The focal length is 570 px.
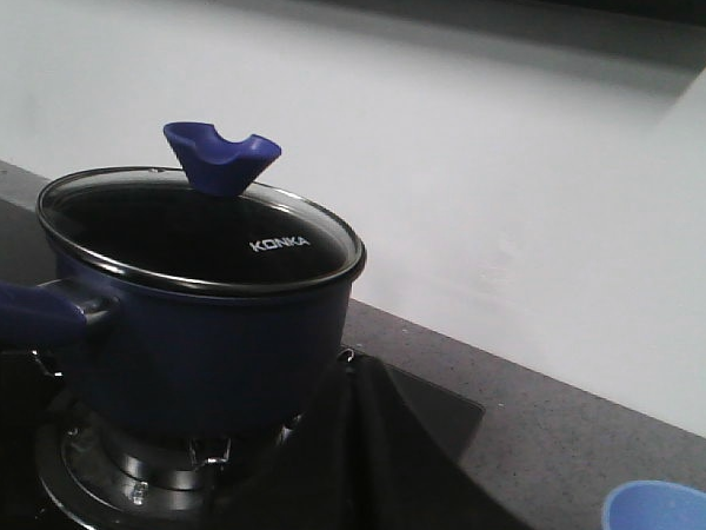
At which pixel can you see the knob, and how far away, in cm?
[221,154], 29.9 cm

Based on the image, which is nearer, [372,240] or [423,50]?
[423,50]

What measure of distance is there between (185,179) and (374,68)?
0.27 metres

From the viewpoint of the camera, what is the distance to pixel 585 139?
47.9cm

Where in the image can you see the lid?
(197, 233)

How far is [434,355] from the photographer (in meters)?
0.54

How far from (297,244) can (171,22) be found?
0.45 meters

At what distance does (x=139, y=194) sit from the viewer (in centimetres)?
31.4

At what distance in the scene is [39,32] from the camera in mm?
712

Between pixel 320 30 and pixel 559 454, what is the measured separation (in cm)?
43.0

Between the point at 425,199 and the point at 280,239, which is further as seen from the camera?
the point at 425,199

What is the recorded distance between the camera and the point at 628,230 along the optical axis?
48.4cm

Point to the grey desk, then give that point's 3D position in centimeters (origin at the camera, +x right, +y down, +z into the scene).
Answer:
(567,435), at (16.9, 13.3, 45.8)

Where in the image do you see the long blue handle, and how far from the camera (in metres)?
[32, 312], 0.230 metres

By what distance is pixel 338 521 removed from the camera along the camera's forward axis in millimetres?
65

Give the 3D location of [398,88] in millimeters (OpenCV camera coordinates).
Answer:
(43, -166, 538)

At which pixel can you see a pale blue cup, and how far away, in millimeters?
(668, 511), 251 millimeters

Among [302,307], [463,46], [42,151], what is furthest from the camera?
[42,151]

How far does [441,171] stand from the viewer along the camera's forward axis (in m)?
0.54

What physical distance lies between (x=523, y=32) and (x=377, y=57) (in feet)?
0.44

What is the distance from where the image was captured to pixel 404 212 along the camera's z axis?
570 mm

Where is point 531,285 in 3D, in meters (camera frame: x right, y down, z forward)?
(0.165, 0.019, 0.534)
